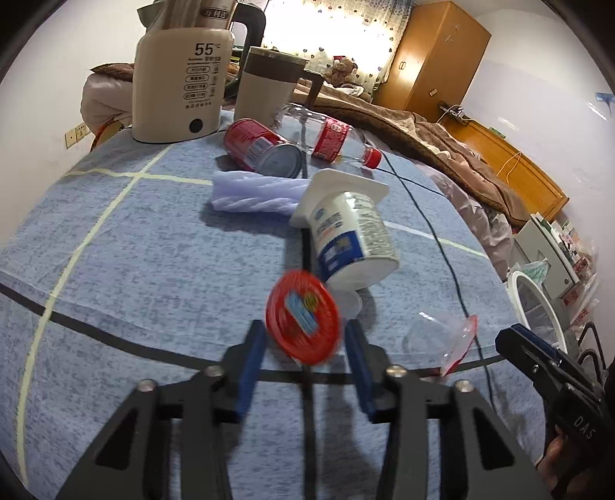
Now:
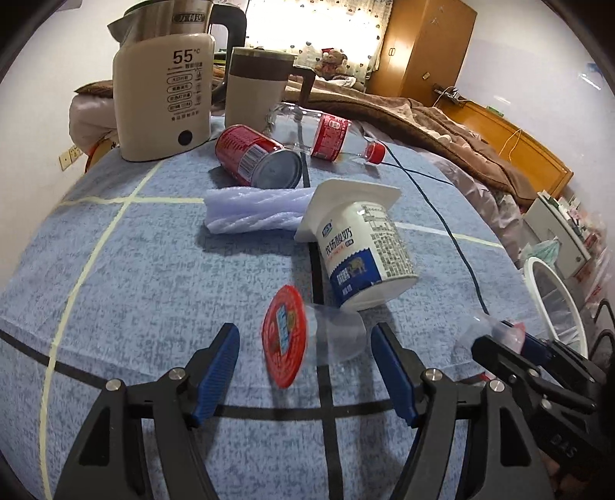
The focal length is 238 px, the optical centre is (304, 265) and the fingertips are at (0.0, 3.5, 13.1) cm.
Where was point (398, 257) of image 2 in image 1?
[380, 240]
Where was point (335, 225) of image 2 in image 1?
[327, 210]
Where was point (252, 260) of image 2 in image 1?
[249, 237]
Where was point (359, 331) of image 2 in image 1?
[342, 307]
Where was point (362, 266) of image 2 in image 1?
[348, 244]
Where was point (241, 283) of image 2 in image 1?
[237, 255]
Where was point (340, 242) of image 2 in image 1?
[330, 225]
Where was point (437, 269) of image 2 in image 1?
[420, 266]
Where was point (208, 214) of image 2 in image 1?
[213, 193]
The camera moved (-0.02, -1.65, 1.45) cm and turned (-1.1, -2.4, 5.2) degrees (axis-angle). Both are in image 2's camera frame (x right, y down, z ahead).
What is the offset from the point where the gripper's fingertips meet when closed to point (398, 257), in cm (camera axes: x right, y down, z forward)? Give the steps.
Match in image 1: (380, 240)
Lens distortion: small
Without the rotation = (380, 240) rotated by (1.1, 2.4, -5.2) degrees = (388, 228)
Shift in y = 228 - 257 = -29 px
Pixels from centre = 228 - 265 = -37 px
Depth = (focal length * move down - pixels from centre * move ahead) / shift = (238 * (-1.65) - (-37) * 1.45) / (-29) = (-392.7 - (-53.65)) / (-29) = -339.05 / (-29) = 11.7 cm
Right of the camera: about 4.9 cm
Down from the camera: about -0.4 cm
From the fingertips = (right, down, depth) - fingertips = (4.9, -0.4, 11.7) - (0.0, 3.5, 13.1) = (4.9, -3.9, -1.4) cm
Between the fingers? no
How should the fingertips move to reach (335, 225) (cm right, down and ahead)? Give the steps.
Match in image 1: (327, 210)
Lens distortion: small
Without the rotation = (327, 210) rotated by (1.1, 2.4, -5.2) degrees = (332, 203)
Shift in y = 203 - 225 = -22 px
Pixels from centre = 203 - 265 = -62 px
Depth = (focal length * move down - pixels from centre * move ahead) / shift = (238 * (-1.65) - (-62) * 1.45) / (-22) = (-392.7 - (-89.9)) / (-22) = -302.8 / (-22) = 13.8 cm
Right of the camera = (x - centre x) * depth / focal length = (335 - 304) * 13.8 / 238 = 1.8 cm
Down from the camera = (y - centre y) * depth / focal length = (225 - 265) * 13.8 / 238 = -2.3 cm
From the fingertips = (right, down, depth) - fingertips = (1.8, -2.3, 13.8) - (0.0, 3.5, 13.1) = (1.8, -5.8, 0.7) cm
Between the fingers? no
